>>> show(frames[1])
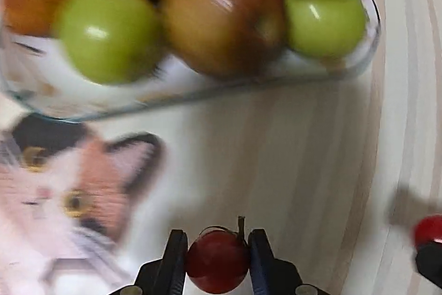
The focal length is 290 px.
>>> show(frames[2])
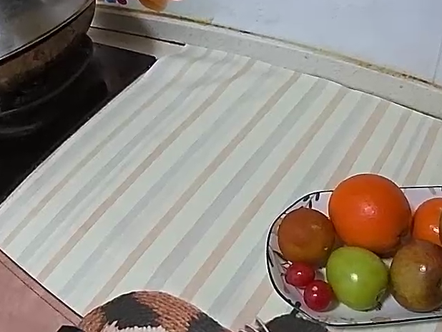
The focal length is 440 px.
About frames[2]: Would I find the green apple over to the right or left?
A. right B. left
A. right
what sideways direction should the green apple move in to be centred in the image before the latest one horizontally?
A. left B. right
B. right
